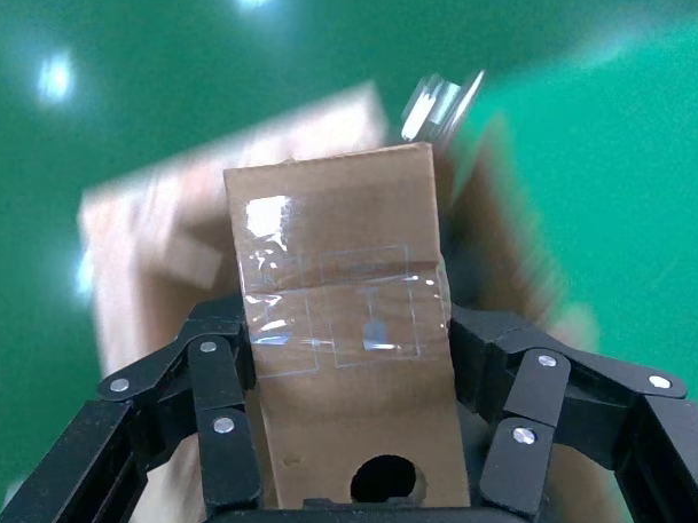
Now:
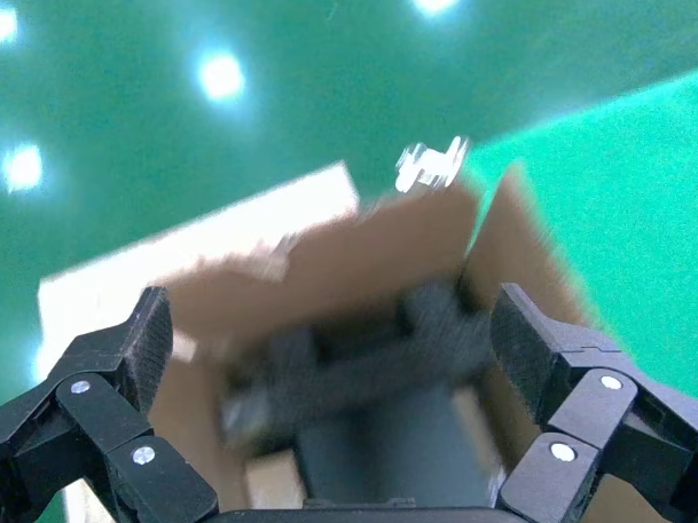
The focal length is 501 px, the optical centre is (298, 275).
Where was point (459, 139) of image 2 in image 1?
[476, 72]
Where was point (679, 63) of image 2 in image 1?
out of view
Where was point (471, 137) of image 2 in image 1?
[492, 75]
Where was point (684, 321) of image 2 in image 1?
[670, 255]
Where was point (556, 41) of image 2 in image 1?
out of view
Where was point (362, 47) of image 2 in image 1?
out of view
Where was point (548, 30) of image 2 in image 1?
out of view
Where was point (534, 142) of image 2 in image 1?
[552, 81]
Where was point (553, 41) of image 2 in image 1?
out of view
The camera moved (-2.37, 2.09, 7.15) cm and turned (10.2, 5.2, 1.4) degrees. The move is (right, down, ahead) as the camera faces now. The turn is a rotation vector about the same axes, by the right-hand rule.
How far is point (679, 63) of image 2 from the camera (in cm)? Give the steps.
Match in image 1: out of view, so can't triangulate
Depth: about 50.1 cm
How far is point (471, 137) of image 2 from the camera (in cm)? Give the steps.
Match in image 1: (492, 75)
Lens distortion: small
Corrected for the turn = (492, 75) rotated by (-10.2, -5.2, -1.4) degrees = (429, 173)
Shift in x = 429 - 471 = -42 px
Pixels from centre = 429 - 298 = 131 px
Depth = (focal length * move right - pixels from centre * move ahead) / shift = (501 * (-2.37) - 131 * 7.15) / (-42) = (-1187.37 - 936.65) / (-42) = -2124.02 / (-42) = 50.6 cm
